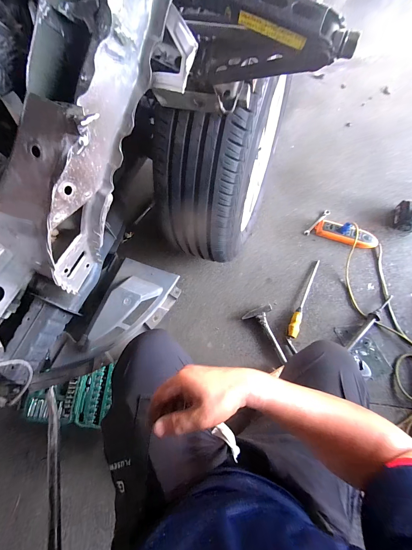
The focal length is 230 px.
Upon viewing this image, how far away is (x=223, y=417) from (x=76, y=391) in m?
0.715

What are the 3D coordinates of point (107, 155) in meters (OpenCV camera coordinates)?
(-0.147, -0.179, 0.351)

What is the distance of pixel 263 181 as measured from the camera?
3.115ft

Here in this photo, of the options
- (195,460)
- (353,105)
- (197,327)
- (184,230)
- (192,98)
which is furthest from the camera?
(353,105)

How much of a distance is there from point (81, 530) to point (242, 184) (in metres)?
1.101

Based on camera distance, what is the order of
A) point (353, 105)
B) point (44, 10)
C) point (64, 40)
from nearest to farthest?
1. point (44, 10)
2. point (64, 40)
3. point (353, 105)

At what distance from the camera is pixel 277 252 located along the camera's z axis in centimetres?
96.7

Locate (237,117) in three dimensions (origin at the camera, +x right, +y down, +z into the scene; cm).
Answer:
(5.7, -28.5, 42.1)

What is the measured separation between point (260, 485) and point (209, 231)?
49.2 cm

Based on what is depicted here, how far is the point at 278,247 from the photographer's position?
3.187ft

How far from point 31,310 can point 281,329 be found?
766 mm

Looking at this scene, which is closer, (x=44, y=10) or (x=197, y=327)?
(x=44, y=10)

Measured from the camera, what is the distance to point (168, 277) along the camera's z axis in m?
0.707

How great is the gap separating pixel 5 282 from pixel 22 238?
12.6 centimetres

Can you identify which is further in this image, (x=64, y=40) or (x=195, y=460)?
(x=195, y=460)

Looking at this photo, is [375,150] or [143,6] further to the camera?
[375,150]

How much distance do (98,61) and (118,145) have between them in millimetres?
94

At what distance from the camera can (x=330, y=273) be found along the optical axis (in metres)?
0.909

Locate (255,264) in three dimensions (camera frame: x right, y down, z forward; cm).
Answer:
(19.9, -4.3, 94.8)

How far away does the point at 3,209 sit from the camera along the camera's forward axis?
33.0cm

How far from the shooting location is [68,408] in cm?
80.2

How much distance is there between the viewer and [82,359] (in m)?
0.613

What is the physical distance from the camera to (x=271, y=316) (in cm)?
87.5
